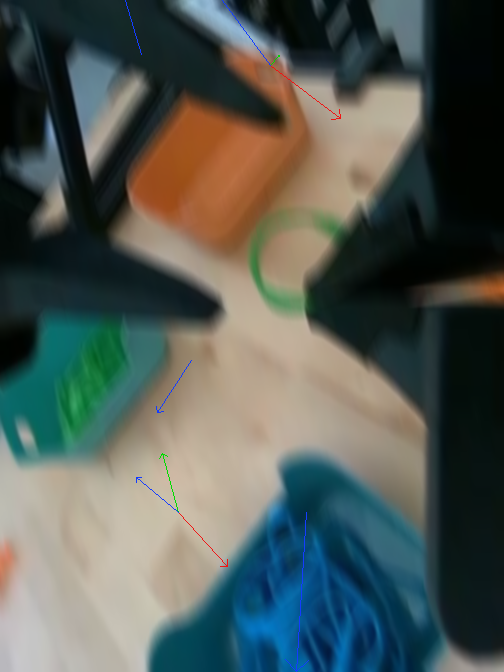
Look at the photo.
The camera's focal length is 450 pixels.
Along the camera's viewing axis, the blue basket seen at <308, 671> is 21.2 centimetres out.
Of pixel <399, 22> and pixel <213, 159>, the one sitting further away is pixel <399, 22>.
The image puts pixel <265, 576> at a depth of 25.4 centimetres.
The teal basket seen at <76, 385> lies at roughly 39.2 centimetres from the camera.
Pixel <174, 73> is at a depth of 9.3 centimetres.
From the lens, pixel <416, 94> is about 34.1 centimetres away.
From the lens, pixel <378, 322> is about 7.0 centimetres away.
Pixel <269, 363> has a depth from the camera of 32.9 centimetres.
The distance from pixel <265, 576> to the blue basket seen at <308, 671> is 5.3 centimetres.
